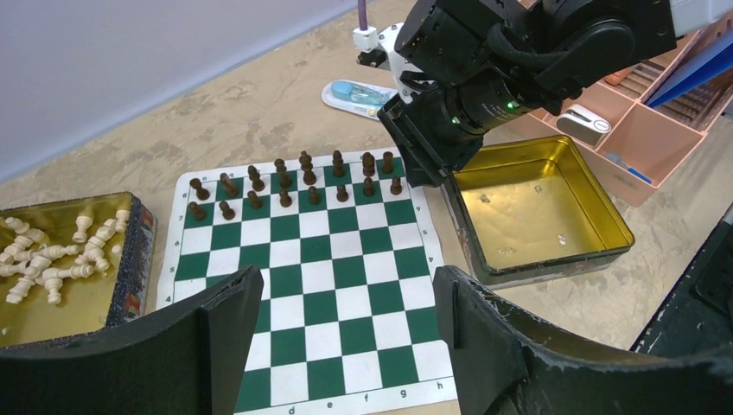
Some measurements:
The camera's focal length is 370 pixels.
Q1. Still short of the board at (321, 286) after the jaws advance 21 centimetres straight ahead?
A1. nope

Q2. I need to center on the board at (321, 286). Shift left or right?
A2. left

